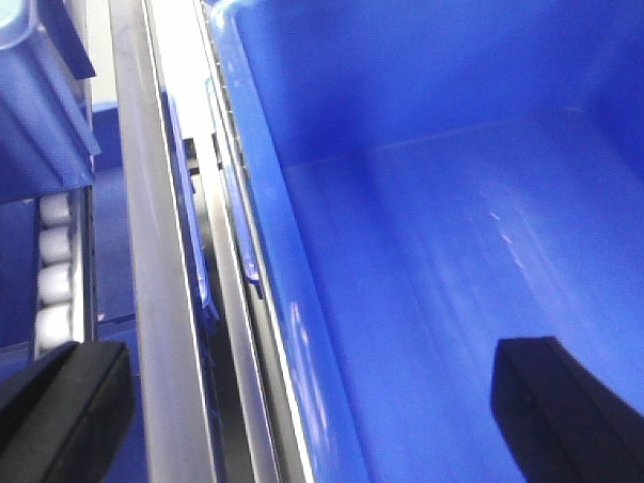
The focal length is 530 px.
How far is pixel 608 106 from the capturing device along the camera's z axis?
45.4 centimetres

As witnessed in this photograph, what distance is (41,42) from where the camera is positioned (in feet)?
0.979

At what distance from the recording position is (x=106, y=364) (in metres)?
0.102

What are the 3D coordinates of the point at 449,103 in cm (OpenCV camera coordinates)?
(10.4, -11.4, 43.4)

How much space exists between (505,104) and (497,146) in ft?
0.120

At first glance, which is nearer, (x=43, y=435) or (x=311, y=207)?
(x=43, y=435)

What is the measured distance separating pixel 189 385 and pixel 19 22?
0.752ft

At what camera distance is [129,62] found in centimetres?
43.6

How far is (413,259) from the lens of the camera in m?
0.409

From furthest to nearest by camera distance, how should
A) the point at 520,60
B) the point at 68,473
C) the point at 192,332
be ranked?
the point at 520,60 → the point at 192,332 → the point at 68,473

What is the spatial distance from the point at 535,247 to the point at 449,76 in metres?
0.148

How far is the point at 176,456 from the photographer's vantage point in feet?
0.995

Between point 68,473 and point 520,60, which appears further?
point 520,60

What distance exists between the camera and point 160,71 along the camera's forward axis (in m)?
0.436

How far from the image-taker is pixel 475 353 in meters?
0.371

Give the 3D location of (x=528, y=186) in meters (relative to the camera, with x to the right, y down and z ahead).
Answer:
(0.171, -0.046, 0.443)

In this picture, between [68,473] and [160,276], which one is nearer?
[68,473]

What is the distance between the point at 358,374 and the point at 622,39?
0.319 m

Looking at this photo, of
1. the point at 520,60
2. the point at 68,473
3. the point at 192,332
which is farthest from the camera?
the point at 520,60

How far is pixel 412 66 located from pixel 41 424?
0.358m

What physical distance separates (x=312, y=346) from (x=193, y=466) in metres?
0.156

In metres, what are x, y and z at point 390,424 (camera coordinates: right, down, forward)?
(0.044, 0.118, 0.347)

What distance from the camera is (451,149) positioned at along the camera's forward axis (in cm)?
46.0
